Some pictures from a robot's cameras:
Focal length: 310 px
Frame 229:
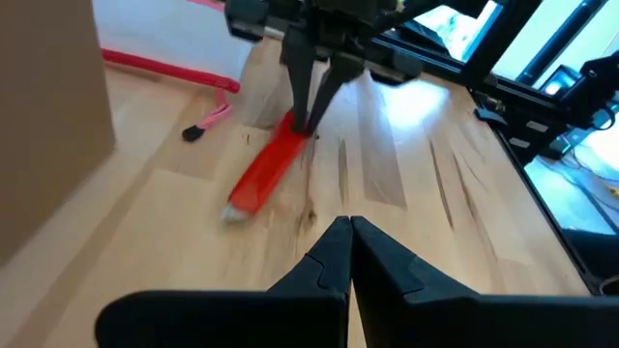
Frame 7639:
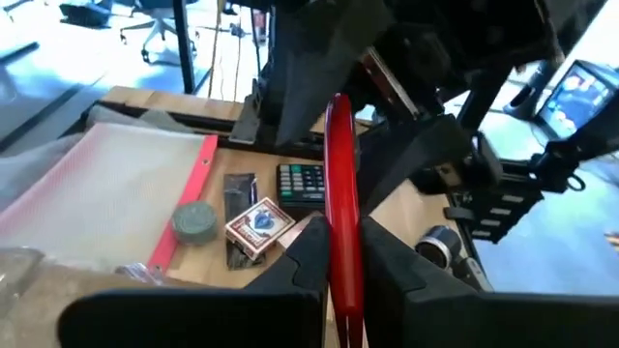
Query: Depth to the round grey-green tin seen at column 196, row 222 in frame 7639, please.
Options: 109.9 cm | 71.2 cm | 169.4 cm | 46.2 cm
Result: 46.2 cm
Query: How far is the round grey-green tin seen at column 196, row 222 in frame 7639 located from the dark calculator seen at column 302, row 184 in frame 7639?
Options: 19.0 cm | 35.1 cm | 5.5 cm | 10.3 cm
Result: 19.0 cm
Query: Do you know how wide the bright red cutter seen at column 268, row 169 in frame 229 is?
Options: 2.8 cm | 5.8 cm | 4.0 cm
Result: 2.8 cm
